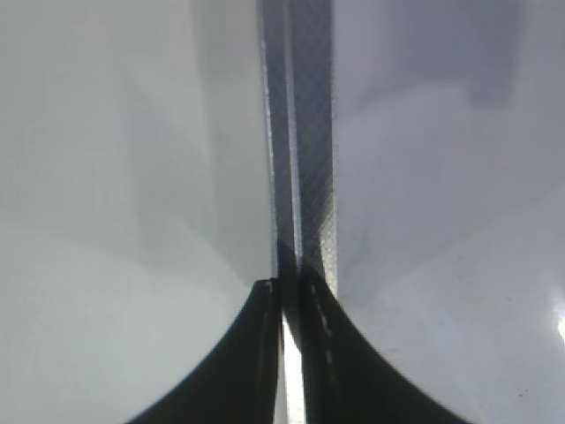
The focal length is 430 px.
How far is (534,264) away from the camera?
0.12 metres

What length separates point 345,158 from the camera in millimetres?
109

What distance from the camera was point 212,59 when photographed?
104 millimetres

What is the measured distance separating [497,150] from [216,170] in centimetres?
7.3

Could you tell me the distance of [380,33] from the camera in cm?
10.4

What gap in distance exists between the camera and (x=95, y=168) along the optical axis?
0.375 ft

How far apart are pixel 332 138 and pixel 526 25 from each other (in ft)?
0.17

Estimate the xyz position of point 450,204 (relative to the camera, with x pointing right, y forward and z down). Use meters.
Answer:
(0.044, 0.115, 0.002)

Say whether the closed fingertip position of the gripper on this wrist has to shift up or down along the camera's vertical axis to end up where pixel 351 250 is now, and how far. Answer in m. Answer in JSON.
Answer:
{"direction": "up", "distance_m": 0.021}

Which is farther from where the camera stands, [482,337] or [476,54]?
[482,337]

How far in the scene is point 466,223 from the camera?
117mm

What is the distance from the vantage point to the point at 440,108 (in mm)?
110

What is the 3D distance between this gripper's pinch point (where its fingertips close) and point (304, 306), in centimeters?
2.1

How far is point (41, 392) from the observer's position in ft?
0.45

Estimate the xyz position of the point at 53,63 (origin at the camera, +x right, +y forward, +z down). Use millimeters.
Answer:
(-55, 106, -32)

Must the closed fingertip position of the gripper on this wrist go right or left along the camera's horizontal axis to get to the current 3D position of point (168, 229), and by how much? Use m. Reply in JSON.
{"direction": "left", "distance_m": 0.034}

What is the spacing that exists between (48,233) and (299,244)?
69 mm

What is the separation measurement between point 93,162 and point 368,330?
89mm

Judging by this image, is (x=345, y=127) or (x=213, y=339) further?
(x=213, y=339)

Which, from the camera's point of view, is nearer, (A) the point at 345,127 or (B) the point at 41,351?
(A) the point at 345,127

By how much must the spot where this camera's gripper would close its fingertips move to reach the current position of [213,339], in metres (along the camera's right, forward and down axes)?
(-0.024, 0.013, 0.008)

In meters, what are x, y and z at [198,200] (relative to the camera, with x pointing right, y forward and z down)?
(-0.023, 0.117, 0.001)

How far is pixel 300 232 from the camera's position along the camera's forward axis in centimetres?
11.5

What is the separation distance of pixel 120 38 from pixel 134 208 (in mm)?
43
